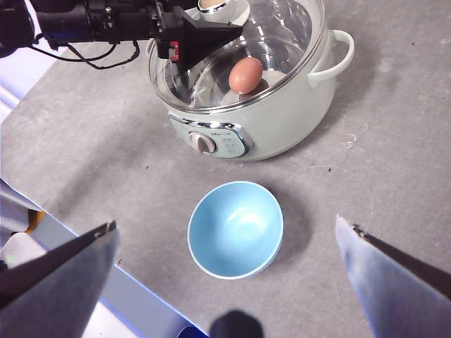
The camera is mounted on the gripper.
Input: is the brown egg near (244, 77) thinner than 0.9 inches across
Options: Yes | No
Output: No
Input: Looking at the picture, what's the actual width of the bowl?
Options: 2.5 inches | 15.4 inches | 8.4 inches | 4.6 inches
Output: 4.6 inches
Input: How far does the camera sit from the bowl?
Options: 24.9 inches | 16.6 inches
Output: 16.6 inches
